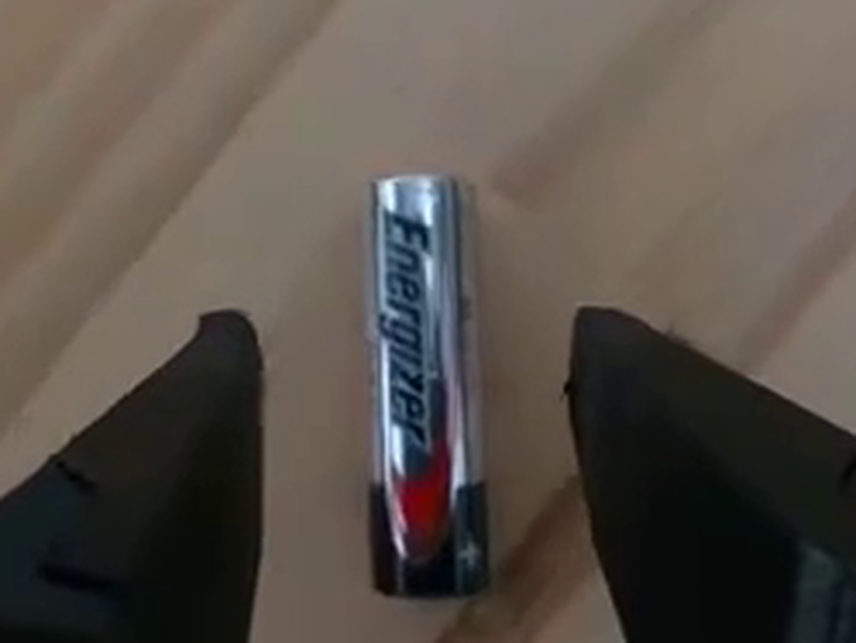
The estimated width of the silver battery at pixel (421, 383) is 12 mm.
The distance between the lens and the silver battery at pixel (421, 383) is 134 mm.
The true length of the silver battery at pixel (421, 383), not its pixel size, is 50 mm.
